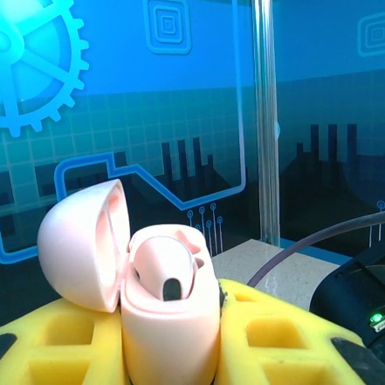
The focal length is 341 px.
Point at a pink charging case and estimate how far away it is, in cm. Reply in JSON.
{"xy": [167, 314], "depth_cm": 6.0}
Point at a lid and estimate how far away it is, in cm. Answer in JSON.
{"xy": [84, 245], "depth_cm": 6.2}
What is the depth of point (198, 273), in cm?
7.4
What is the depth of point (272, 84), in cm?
85.0
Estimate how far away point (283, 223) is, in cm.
91.7
